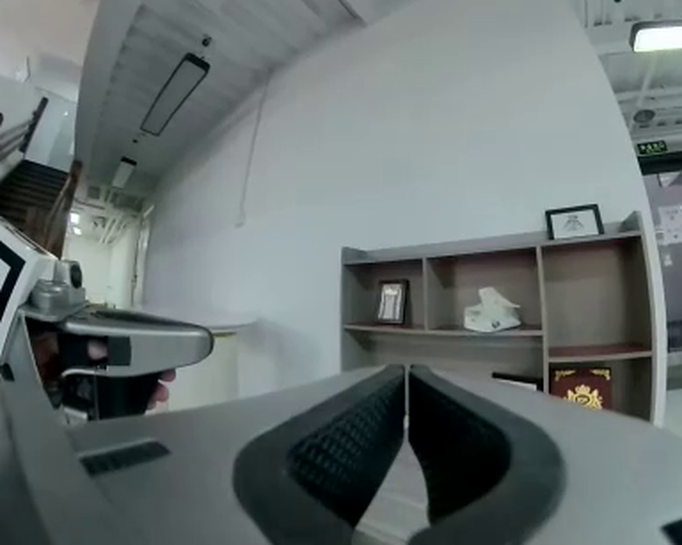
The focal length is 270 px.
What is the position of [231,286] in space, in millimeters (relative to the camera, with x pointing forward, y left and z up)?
(1696, 679, -94)

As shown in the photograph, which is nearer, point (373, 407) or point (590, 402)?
point (373, 407)

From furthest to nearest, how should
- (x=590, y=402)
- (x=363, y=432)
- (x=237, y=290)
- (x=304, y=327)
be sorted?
(x=237, y=290)
(x=304, y=327)
(x=590, y=402)
(x=363, y=432)

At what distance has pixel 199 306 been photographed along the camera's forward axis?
203.2 cm

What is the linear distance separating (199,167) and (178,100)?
2.757 feet

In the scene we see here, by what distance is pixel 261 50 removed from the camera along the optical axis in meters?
1.67

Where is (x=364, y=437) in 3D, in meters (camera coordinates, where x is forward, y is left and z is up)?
(0.082, -0.005, -0.054)

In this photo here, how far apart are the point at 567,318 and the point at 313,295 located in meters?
0.95

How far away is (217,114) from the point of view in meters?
2.42

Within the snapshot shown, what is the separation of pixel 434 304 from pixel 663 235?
10.903 feet

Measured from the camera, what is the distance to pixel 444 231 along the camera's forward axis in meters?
0.81

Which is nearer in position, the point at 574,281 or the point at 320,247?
the point at 574,281

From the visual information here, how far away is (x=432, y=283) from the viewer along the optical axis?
733 millimetres

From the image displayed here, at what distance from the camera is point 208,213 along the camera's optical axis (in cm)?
211.1

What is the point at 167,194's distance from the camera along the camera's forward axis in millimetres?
3237

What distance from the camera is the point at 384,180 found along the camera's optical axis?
3.230ft

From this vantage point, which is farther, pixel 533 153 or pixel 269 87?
pixel 269 87

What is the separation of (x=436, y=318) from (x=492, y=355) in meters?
0.20

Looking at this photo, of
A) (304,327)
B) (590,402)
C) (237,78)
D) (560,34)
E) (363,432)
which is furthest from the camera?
(237,78)

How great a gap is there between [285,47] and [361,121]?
123.9 centimetres

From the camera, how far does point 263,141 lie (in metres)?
1.68

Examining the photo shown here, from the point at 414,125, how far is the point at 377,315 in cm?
73.5

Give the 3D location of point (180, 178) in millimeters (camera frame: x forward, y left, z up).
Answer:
(2930, 1908, 1020)
